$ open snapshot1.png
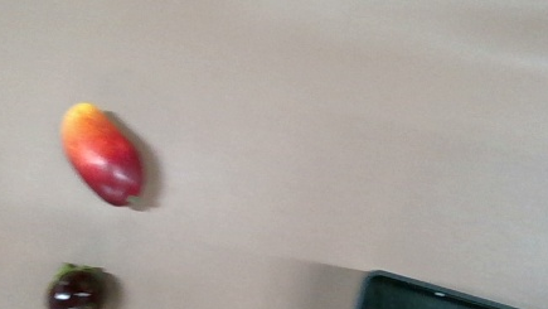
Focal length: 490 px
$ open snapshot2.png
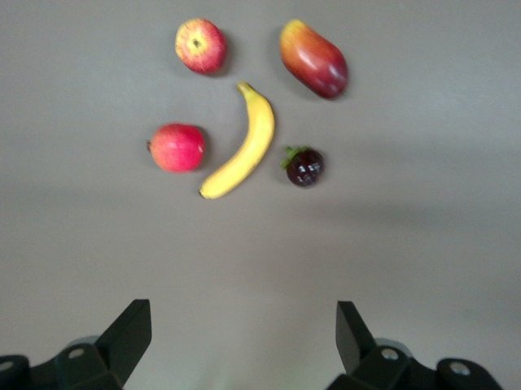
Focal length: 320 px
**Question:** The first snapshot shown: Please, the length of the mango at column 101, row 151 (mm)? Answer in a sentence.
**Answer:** At its longest, the mango at column 101, row 151 measures roughly 117 mm.

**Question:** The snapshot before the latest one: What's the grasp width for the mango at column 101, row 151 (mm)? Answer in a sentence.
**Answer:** The real-world width of the mango at column 101, row 151 is close to 63 mm.

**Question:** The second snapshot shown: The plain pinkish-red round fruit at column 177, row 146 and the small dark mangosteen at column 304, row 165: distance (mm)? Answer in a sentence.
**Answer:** distance from the plain pinkish-red round fruit at column 177, row 146 to the small dark mangosteen at column 304, row 165 is roughly 187 mm

